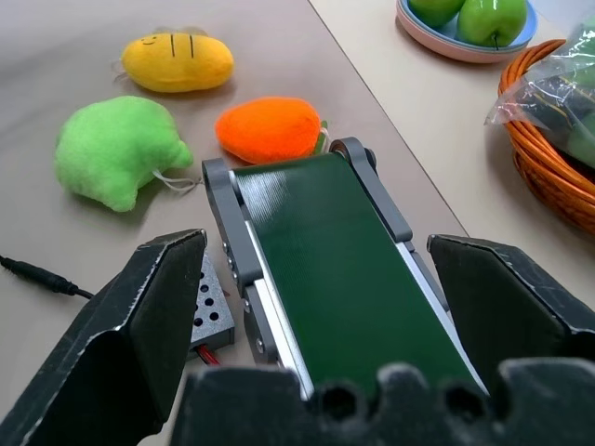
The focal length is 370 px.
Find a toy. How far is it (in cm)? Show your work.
Pixel: (118, 143)
Edge pixels: (57, 176), (177, 133)
Apparent size = √((177 − 57)² + (176 − 133)²) = 127 px
Real size ≈ 9.0 cm
Distance = focal length × real size / apparent size = 370 × 9.0 / 127 = 26.2 cm
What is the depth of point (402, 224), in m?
0.227
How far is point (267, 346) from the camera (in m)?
0.178
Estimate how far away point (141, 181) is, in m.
0.272
